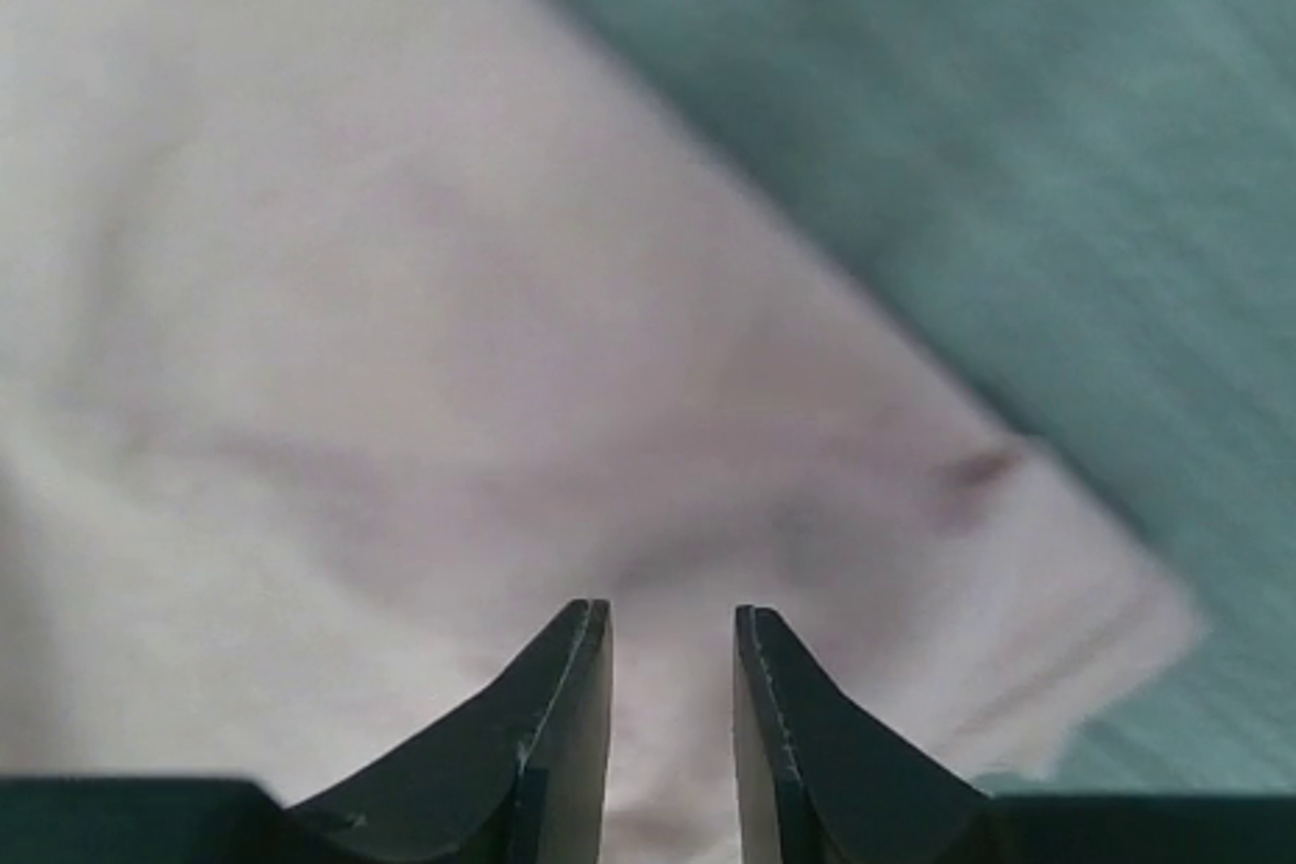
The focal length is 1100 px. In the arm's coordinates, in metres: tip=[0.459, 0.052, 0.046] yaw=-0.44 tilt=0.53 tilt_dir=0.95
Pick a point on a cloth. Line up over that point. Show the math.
Cloth: at (277, 324)
Where the gripper would land: (650, 548)
Offset right in the image ≈ -0.054 m
Offset up in the image ≈ 0.037 m
Image right, in the arm's axes = (cos(yaw), sin(yaw)) = (cos(-0.44), sin(-0.44)) = (0.905, -0.426)
Image up, in the arm's axes = (-sin(yaw), cos(yaw)) = (0.426, 0.905)
Move = offset right × image right + offset up × image up = -0.054 × (0.905, -0.426) + 0.037 × (0.426, 0.905) = (-0.033, 0.056) m
Goal = tip + move = (0.459, 0.052) + (-0.033, 0.056) = (0.426, 0.108) m
Distance to move = √((-0.033)² + 0.056²) = 0.065 m
Already lined up (within 0.02 m)? 0.065 ≥ 0.02, so no
